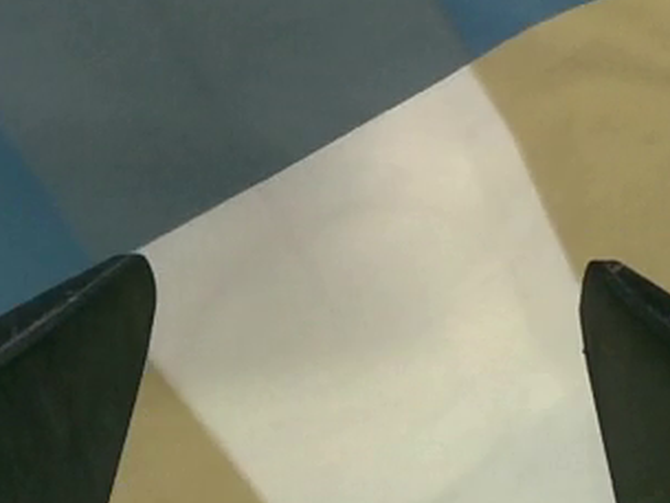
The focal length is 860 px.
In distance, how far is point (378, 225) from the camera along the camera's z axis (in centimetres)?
28.6

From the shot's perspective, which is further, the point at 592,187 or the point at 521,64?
the point at 592,187

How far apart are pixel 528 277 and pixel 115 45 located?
6.44 inches

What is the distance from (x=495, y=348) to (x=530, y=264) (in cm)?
3.3

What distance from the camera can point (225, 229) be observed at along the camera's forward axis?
0.270 m

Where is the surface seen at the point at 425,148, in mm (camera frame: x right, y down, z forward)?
(30, -35, 285)

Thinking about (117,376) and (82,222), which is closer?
(117,376)

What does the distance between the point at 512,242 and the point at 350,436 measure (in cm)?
8.8

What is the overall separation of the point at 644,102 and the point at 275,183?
143 millimetres

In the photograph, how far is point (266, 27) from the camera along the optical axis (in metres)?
0.258

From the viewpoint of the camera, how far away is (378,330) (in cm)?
29.5

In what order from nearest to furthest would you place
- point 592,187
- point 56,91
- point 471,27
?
point 56,91
point 471,27
point 592,187

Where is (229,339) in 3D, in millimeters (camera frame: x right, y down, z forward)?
(-33, 27, 279)

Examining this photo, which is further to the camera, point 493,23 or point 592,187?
point 592,187

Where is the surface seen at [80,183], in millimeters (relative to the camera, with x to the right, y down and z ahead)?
(-73, -20, 253)

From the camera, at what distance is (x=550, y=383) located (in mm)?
325

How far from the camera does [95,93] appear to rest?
0.248 m

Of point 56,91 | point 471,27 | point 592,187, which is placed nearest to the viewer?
point 56,91

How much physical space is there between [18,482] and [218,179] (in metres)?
0.167

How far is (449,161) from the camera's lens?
0.290 metres

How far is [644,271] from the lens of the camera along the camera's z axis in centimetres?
32.7

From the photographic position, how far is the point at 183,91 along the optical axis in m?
0.255

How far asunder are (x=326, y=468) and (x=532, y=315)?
0.092m
